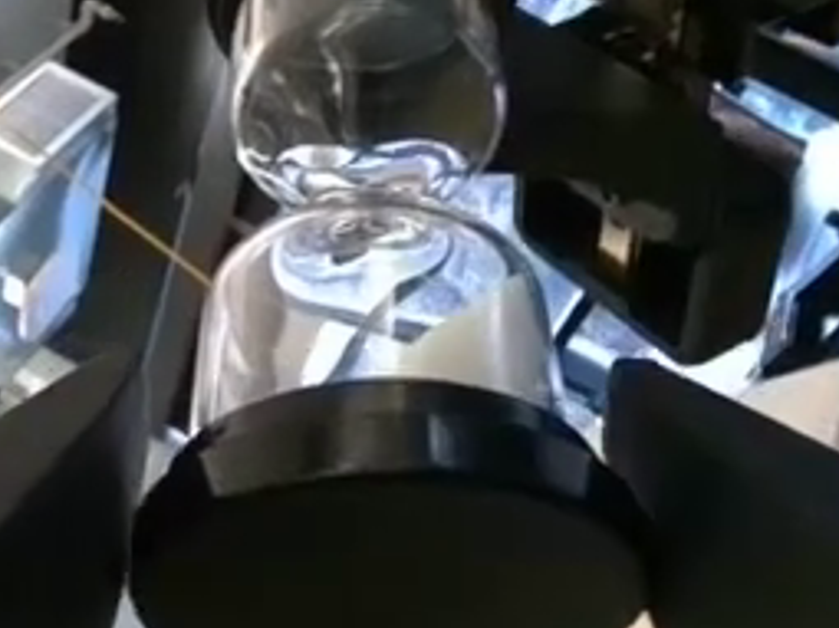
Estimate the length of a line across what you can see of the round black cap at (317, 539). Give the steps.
True size ~ 4.1 cm
Edge pixels: (136, 539), (636, 539)
Apparent size = 636 - 136 = 500 px
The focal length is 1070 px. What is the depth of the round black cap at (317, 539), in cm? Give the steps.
Depth = focal length * true size / apparent size = 1070 * 4.1 / 500 = 8.8 cm
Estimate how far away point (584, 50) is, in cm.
19.5
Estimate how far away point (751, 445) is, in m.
0.08
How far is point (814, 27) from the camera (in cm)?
18.9
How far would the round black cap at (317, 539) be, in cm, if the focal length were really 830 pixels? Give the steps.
Depth = focal length * true size / apparent size = 830 * 4.1 / 500 = 6.8 cm
